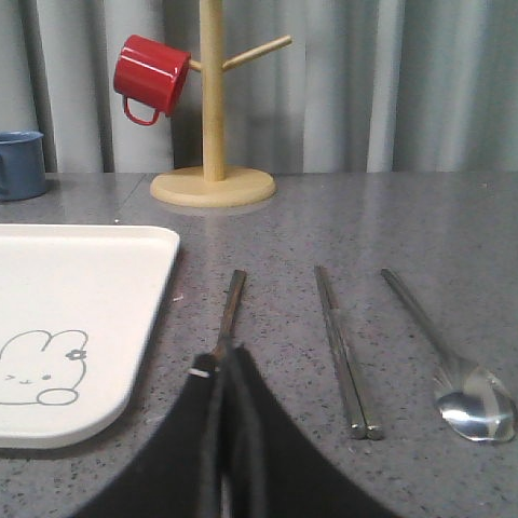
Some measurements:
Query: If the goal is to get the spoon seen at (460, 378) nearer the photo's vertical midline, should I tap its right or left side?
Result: right
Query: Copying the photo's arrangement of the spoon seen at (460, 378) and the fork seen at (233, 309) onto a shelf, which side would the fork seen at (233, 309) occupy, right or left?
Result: left
